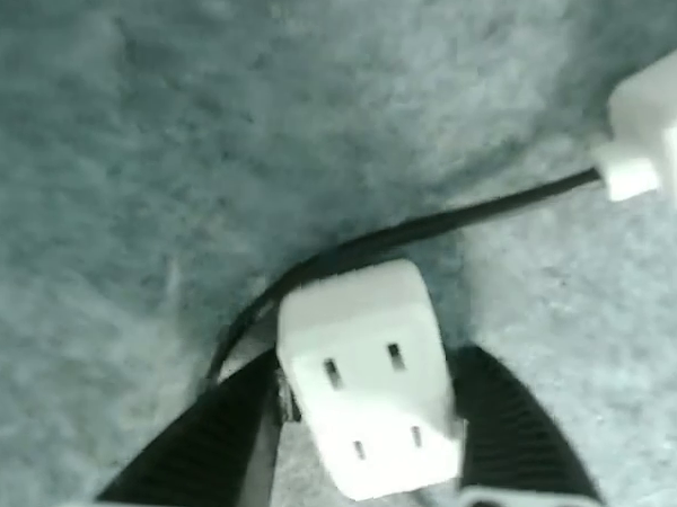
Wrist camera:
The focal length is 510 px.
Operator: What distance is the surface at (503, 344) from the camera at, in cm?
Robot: 11.5 cm
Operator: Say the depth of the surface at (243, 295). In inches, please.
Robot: 4.4 in
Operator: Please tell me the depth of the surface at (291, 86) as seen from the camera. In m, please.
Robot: 0.092 m
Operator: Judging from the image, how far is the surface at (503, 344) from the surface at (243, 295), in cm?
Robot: 5.9 cm
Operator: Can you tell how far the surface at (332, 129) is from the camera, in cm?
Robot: 9.5 cm
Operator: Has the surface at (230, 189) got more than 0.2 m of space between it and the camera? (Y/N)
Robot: N
